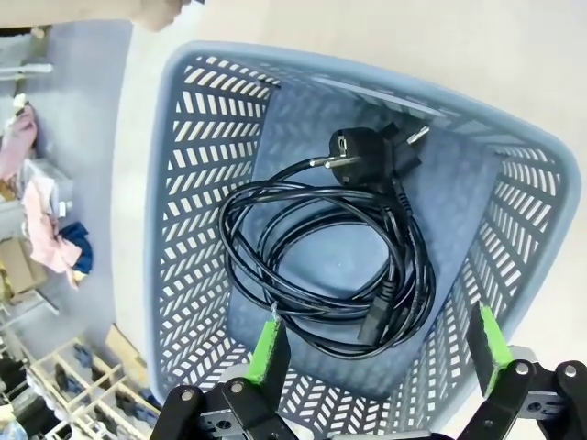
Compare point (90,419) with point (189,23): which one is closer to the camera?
point (189,23)
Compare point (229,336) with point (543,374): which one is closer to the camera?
point (543,374)
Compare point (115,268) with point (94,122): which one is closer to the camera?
point (94,122)
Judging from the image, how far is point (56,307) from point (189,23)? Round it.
about 2.7 m
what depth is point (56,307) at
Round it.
about 2.5 m
